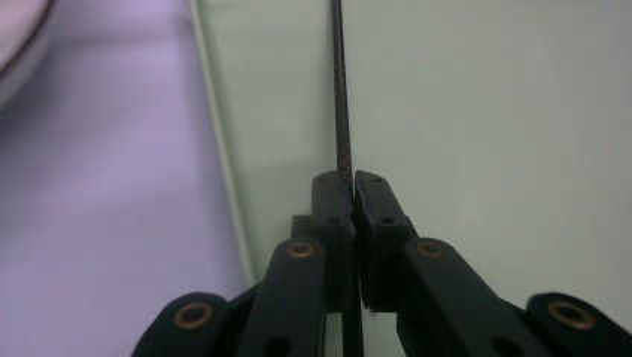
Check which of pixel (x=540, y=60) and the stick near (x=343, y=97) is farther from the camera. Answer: pixel (x=540, y=60)
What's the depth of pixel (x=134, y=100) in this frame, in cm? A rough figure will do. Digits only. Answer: 12
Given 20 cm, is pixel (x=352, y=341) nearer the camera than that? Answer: yes
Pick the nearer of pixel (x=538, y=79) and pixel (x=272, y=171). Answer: pixel (x=272, y=171)
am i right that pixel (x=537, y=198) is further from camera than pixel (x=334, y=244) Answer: yes
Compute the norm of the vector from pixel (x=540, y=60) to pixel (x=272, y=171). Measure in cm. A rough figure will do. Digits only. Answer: 19
